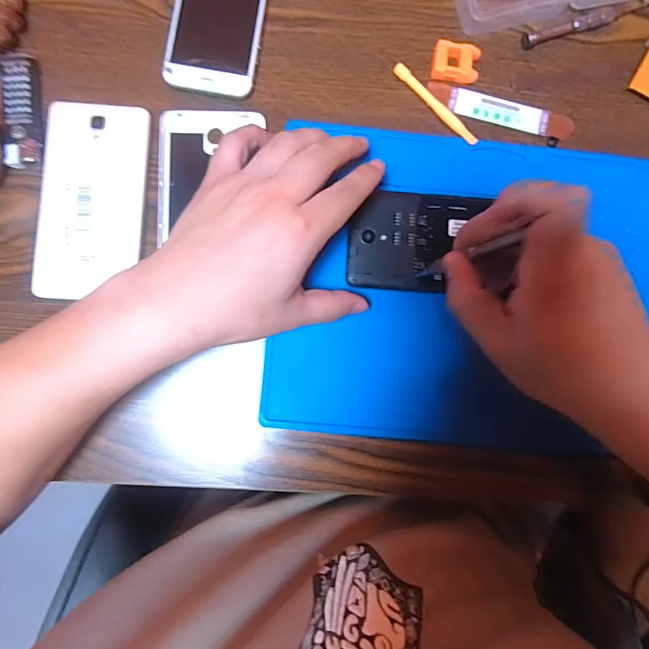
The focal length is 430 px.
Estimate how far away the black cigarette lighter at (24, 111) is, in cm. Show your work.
Opposite edges: (19, 53), (26, 168)
Physical span across the view ≈ 8.3 cm
Span in the image = √((26 - 19)² + (168 - 53)²) = 115 px
Distance = focal length × physical span / span in the image = 430 × 8.3 / 115 = 31.0 cm
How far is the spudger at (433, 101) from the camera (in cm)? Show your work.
Opposite edges: (394, 65), (475, 144)
Physical span across the view ≈ 8.7 cm
Span in the image = √((475 - 394)² + (144 - 65)²) = 113 px
Distance = focal length × physical span / span in the image = 430 × 8.7 / 113 = 33.1 cm
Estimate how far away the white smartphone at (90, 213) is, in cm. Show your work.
Opposite edges: (98, 104), (80, 299)
Physical span across the view ≈ 14.2 cm
Span in the image = √((98 - 80)² + (299 - 104)²) = 196 px
Distance = focal length × physical span / span in the image = 430 × 14.2 / 196 = 31.2 cm
